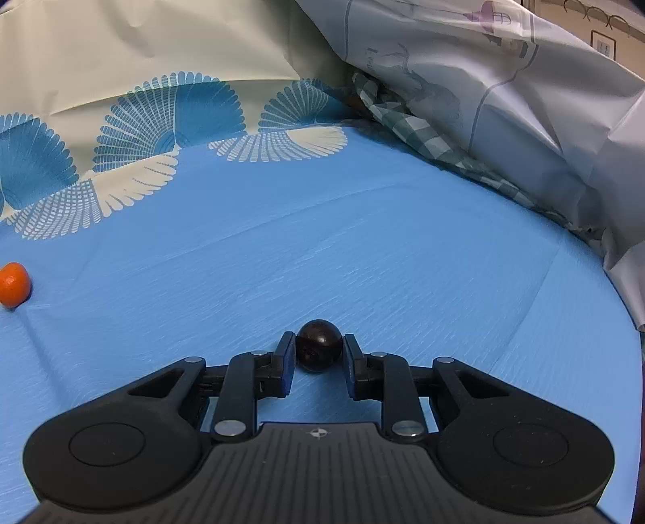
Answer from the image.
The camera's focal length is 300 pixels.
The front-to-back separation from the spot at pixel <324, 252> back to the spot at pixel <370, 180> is 4.7in.
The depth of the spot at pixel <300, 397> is 5.1in.
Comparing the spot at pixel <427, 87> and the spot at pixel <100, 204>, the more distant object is the spot at pixel <427, 87>.
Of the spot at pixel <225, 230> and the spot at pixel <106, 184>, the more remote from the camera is the spot at pixel <106, 184>.
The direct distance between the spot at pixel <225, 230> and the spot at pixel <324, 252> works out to 3.3in.
